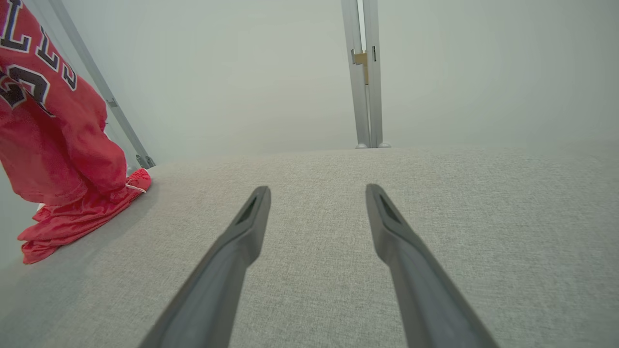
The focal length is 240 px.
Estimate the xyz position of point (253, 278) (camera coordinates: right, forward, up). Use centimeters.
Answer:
(-5.2, 22.3, -9.9)

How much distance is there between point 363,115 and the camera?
671 millimetres

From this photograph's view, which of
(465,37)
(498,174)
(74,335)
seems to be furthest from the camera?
(465,37)

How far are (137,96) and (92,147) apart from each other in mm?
720

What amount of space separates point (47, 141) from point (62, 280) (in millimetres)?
184

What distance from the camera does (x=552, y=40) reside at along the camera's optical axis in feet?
1.508

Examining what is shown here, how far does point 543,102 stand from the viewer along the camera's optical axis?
0.520 metres

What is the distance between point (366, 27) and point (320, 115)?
0.251 meters

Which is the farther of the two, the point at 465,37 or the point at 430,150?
the point at 465,37

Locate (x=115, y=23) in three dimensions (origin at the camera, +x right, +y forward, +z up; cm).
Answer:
(-64.2, 75.8, 49.6)

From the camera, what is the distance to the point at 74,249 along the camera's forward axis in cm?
33.2

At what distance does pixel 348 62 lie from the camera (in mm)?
609

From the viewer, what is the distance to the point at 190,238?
29.2 cm

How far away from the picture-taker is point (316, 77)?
65.5cm

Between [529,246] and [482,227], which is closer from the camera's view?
[529,246]

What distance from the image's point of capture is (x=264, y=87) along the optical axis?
28.28 inches

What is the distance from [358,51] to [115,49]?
2.784 feet

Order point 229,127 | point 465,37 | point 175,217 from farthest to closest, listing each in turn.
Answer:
point 229,127
point 465,37
point 175,217

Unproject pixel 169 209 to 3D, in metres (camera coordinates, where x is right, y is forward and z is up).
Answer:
(-0.213, 0.360, -0.056)

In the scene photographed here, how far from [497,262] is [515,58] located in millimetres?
530

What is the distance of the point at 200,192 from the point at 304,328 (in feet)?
0.935

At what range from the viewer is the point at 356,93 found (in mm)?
645

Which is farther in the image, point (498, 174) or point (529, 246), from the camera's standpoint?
point (498, 174)
